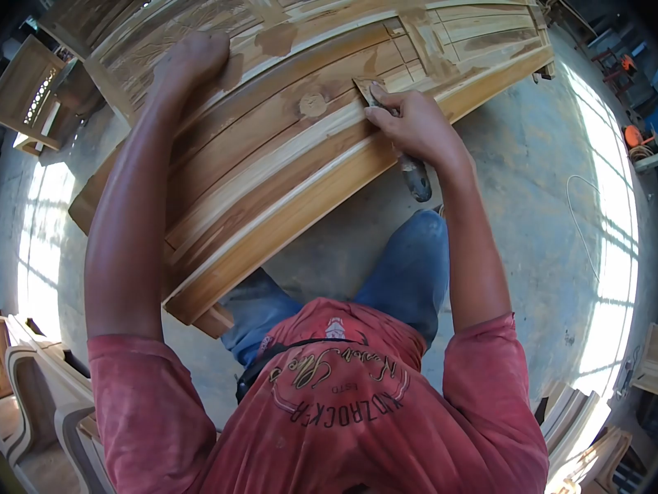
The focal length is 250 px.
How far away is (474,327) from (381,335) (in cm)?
21.4

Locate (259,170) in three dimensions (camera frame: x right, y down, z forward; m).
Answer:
(-0.085, -0.094, 0.294)

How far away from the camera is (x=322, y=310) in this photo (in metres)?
0.536

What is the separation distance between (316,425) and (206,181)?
0.301 m

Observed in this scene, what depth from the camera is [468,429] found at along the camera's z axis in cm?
17.6

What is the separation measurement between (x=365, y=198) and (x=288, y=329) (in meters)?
0.512

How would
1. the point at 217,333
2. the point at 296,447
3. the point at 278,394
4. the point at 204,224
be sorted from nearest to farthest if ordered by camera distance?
the point at 296,447 < the point at 278,394 < the point at 204,224 < the point at 217,333

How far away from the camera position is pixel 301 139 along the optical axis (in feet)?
0.976

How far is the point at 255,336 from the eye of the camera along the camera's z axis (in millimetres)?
496

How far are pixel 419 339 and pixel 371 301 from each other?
13.5 cm

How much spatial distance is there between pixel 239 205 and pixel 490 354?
35.7 cm

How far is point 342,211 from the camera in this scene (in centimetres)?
83.0

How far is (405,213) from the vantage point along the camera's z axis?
840mm

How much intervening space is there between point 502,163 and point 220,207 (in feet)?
3.639

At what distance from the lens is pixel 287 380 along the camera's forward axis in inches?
11.79

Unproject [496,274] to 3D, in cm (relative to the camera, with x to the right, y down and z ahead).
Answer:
(19.7, 3.0, 24.9)

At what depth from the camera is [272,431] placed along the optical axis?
20.3 cm

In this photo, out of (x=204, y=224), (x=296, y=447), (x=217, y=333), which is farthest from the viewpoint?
(x=217, y=333)

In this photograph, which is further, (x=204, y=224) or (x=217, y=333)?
(x=217, y=333)

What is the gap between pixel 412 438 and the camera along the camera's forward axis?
0.586ft

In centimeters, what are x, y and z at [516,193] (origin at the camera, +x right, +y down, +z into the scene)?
(81.4, -24.3, 86.4)

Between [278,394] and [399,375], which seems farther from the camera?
[399,375]

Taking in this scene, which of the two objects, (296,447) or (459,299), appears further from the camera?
(459,299)
